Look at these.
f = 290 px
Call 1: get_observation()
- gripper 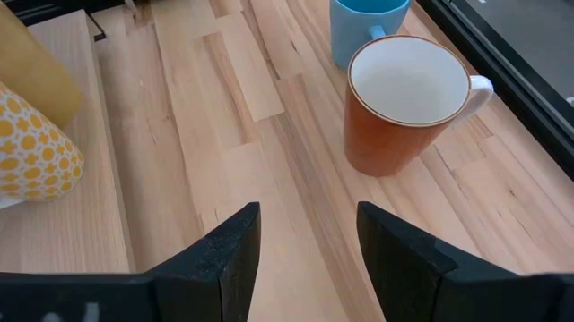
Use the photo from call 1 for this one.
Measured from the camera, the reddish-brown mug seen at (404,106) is 221 mm away.
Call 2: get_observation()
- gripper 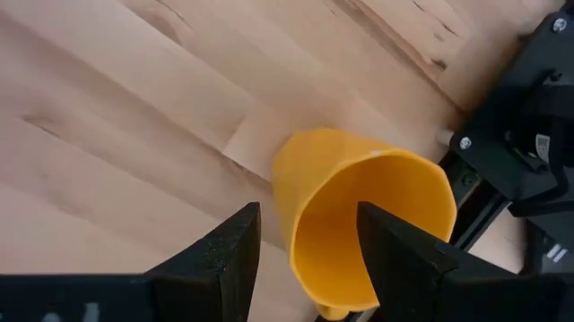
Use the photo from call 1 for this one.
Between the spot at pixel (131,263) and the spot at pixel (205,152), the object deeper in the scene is the spot at pixel (205,152).
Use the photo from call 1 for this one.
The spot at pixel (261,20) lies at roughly 443 mm from the camera.
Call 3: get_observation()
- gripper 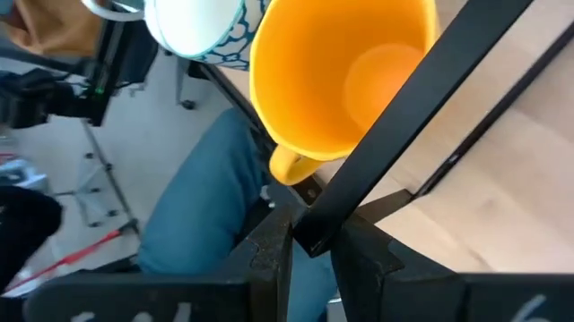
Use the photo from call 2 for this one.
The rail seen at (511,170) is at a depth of 235 mm.
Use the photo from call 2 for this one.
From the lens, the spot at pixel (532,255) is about 280 mm away.
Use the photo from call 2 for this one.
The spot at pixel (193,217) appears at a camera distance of 213 mm.
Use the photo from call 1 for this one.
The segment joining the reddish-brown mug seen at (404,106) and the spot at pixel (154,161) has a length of 283 mm.
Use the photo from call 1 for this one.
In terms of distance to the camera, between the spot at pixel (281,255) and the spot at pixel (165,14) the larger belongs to the spot at pixel (165,14).
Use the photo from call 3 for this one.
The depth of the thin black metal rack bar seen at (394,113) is 78 mm.
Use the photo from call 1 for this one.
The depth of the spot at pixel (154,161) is 348 mm.
